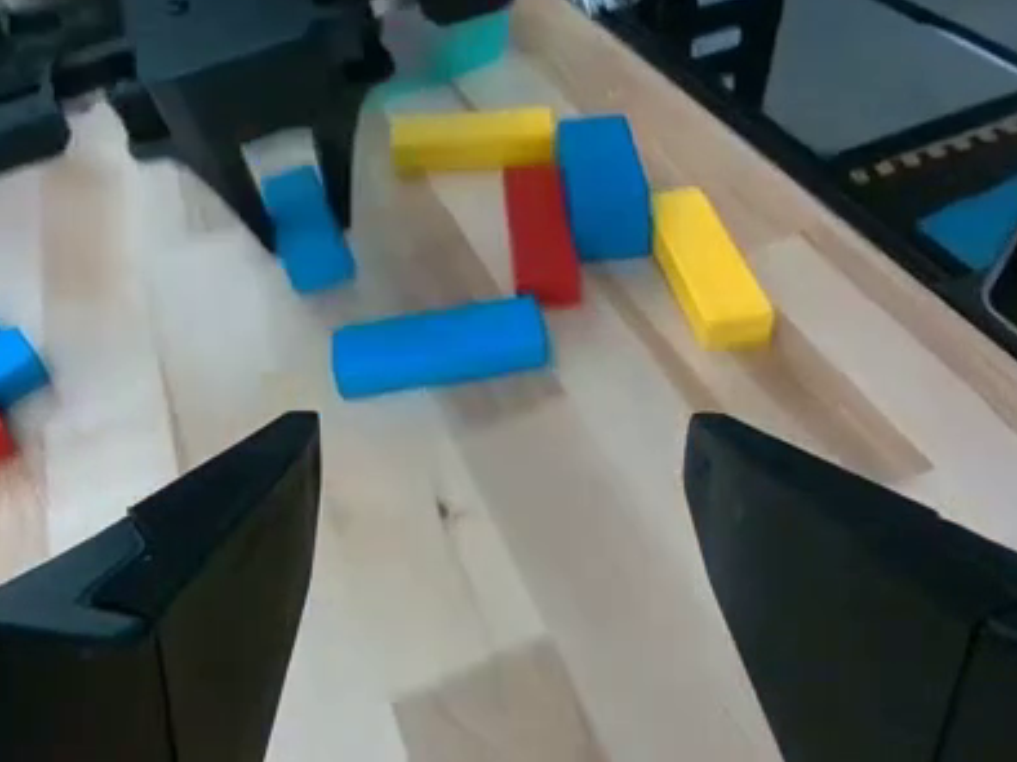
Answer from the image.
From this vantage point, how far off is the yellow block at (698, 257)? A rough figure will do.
approx. 31 cm

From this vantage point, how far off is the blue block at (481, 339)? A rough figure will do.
approx. 29 cm

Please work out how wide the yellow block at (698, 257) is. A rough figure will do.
approx. 3 cm

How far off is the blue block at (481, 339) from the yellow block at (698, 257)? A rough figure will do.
approx. 9 cm

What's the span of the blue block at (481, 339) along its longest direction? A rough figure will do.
approx. 8 cm

